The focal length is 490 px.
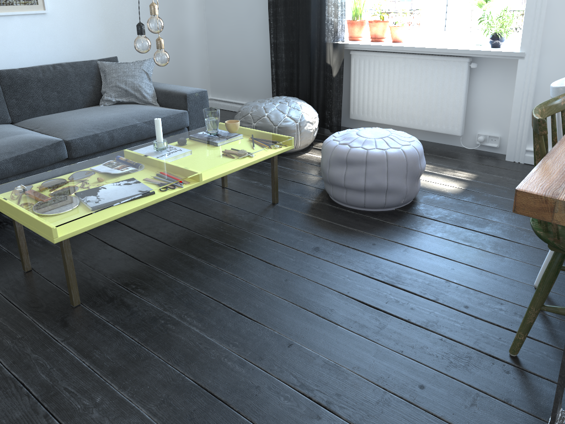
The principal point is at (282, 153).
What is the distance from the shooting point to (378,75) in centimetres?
402

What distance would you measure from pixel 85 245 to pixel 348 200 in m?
1.41

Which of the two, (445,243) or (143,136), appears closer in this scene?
(445,243)

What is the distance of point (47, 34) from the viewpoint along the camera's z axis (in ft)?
12.8

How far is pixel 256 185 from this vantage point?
10.3 ft

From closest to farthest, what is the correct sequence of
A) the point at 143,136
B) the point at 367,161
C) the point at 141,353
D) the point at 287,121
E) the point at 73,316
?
the point at 141,353 < the point at 73,316 < the point at 367,161 < the point at 143,136 < the point at 287,121

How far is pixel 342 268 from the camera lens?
2.17 m

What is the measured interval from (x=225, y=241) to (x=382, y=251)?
770 mm

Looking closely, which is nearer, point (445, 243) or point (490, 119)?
point (445, 243)

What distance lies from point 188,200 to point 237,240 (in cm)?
62

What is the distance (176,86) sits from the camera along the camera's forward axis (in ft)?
12.7

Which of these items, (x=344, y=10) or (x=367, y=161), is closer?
(x=367, y=161)

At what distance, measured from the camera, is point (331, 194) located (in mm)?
2843

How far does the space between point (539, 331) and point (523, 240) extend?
2.33 feet

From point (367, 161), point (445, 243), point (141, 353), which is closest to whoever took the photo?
point (141, 353)

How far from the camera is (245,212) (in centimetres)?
275

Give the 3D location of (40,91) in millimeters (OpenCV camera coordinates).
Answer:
(-1743, -447, 3500)

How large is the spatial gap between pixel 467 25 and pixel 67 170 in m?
9.99

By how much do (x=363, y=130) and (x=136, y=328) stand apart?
1.71m

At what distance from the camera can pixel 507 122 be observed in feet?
11.7

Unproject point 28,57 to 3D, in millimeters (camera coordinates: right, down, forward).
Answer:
(-1986, -759, 3806)

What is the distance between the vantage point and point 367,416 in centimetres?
141

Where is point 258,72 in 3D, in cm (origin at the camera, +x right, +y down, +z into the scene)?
(-24, -81, 483)
